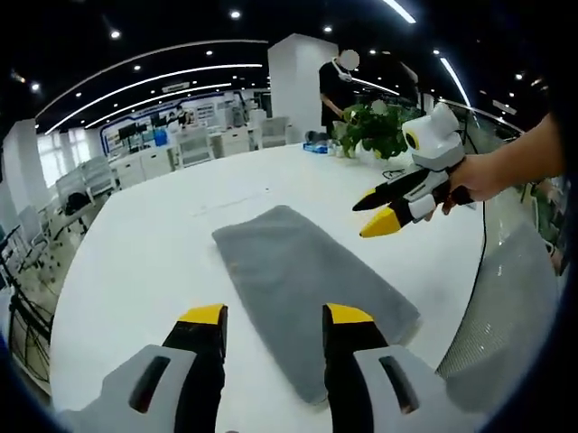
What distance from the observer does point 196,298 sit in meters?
0.26

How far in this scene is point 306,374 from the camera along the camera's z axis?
0.534ft

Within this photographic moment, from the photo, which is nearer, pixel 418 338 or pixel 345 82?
pixel 418 338

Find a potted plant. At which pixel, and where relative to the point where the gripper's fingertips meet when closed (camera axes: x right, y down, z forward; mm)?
(379, 126), offset (400, -434, 521)

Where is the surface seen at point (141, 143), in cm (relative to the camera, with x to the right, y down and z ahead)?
(-417.8, -226.4, 419.5)

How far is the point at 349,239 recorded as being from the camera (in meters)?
0.37

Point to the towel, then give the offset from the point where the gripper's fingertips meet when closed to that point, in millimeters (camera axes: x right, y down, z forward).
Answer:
(312, 289), offset (48, 52, 148)

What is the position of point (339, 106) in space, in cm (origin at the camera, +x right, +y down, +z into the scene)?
(49.2, -98.9, 140.8)

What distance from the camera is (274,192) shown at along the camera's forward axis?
1.875ft

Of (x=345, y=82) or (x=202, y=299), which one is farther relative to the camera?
(x=345, y=82)

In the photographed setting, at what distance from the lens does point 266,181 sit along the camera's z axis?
2.124ft

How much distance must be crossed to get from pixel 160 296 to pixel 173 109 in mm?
6548

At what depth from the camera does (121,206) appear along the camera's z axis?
1.925 feet

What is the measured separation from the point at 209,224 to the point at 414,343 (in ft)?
1.55

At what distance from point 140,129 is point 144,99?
1228 millimetres

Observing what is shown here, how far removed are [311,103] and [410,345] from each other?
3.42m

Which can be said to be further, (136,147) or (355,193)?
(136,147)

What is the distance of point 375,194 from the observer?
0.26m

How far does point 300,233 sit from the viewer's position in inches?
14.63

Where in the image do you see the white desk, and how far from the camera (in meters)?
(135, 262), 0.322 meters

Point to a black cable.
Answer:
[484, 243]

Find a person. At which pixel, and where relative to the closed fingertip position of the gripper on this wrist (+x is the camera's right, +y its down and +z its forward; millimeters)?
(335,86), offset (468, -1234, 1216)
